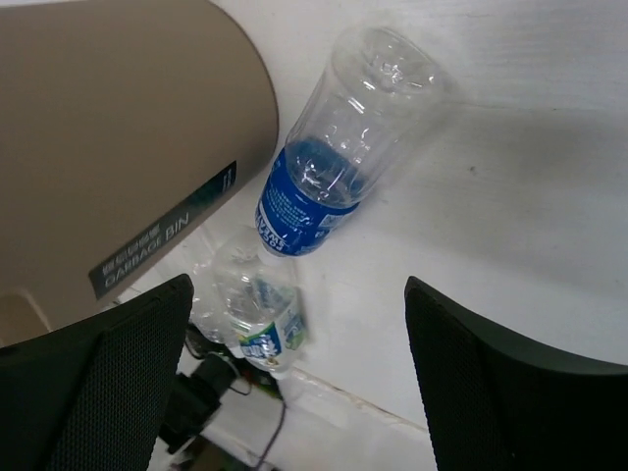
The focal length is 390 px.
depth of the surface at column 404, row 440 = 492 mm
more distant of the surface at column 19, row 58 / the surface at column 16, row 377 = The surface at column 19, row 58
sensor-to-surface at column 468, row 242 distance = 278 mm
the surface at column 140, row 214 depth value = 208 mm
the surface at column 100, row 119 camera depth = 185 mm
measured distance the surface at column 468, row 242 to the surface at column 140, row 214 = 218 mm
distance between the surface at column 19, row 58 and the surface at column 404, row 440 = 529 mm
